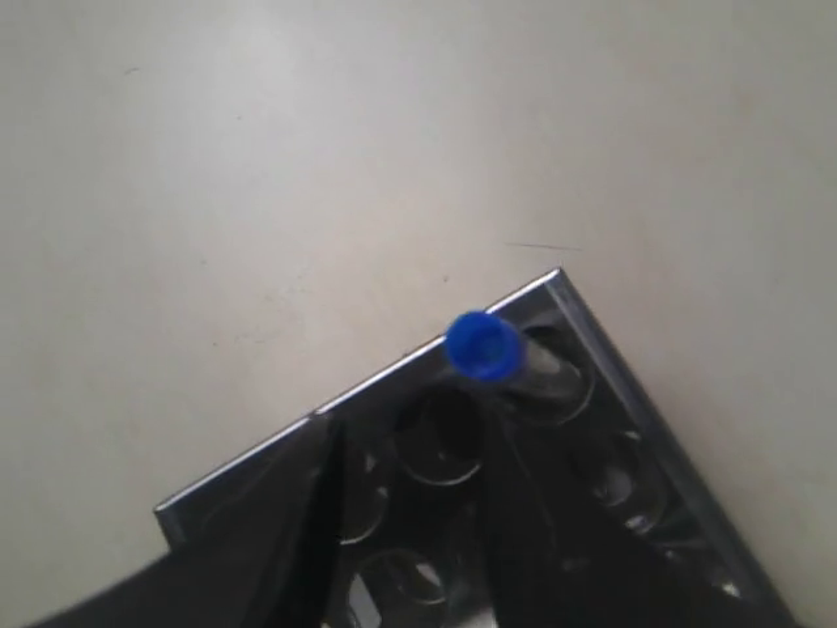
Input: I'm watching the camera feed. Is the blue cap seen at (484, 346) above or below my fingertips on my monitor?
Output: Above
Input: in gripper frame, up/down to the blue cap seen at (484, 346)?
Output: 24 millimetres up
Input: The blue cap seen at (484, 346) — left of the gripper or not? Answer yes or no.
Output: No
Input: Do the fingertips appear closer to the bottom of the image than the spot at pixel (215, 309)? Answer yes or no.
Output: Yes
